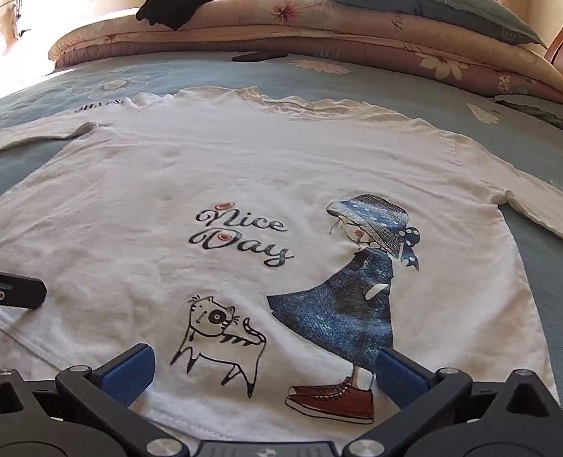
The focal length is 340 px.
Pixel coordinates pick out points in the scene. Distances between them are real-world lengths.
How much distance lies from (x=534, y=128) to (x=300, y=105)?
1.950ft

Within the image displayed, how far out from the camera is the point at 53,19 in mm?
1409

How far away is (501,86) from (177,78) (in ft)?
2.920

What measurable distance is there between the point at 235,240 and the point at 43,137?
0.372 meters

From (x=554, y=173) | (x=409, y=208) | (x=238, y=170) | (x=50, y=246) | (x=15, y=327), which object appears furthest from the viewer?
(x=554, y=173)

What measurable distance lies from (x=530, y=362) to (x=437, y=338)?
64mm

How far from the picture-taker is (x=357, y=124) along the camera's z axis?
1.397 ft

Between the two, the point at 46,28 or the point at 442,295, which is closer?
the point at 442,295

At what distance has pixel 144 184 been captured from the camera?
0.280 metres

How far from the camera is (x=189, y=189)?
27.6 centimetres

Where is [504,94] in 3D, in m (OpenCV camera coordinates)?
(0.666, -0.425, 0.816)

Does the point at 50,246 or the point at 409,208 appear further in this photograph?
the point at 409,208

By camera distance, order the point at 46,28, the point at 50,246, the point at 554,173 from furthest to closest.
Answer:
the point at 46,28 → the point at 554,173 → the point at 50,246

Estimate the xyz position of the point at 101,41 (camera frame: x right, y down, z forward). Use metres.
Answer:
(-0.672, -0.749, 1.048)

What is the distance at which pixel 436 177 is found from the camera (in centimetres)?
31.6

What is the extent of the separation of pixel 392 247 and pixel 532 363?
0.122m

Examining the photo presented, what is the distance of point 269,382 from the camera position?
145 millimetres

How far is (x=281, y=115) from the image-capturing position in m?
0.439

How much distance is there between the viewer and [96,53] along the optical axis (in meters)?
1.082

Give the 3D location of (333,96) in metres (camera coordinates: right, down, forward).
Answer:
(0.088, -0.221, 0.540)

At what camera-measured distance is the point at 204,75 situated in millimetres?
637

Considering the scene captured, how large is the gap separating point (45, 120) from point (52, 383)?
556 mm
